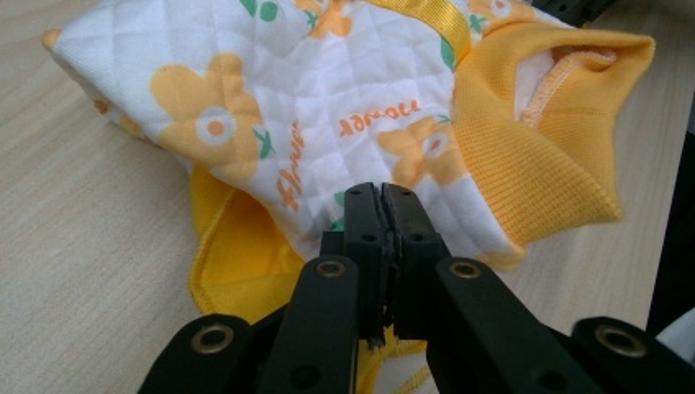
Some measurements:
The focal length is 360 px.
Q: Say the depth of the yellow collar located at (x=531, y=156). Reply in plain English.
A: The estimated depth of the yellow collar located at (x=531, y=156) from the camera is 3.6 inches.
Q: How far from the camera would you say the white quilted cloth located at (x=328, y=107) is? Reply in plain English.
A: The white quilted cloth located at (x=328, y=107) lies at roughly 4.1 inches from the camera.
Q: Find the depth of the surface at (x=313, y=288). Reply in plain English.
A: From the lens, the surface at (x=313, y=288) is about 2.5 inches away.
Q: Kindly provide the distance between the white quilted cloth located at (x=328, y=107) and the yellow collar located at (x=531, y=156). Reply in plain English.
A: The white quilted cloth located at (x=328, y=107) and the yellow collar located at (x=531, y=156) sit about 2.2 inches from each other.
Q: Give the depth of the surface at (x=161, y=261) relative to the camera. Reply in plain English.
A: The distance between the camera and the surface at (x=161, y=261) comes out to 4.3 inches.
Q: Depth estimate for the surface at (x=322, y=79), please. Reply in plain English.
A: Relative to the camera, the surface at (x=322, y=79) sits at a depth of 4.2 inches.
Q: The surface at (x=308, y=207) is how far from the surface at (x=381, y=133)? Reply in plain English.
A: The surface at (x=381, y=133) and the surface at (x=308, y=207) are 1.2 inches apart.
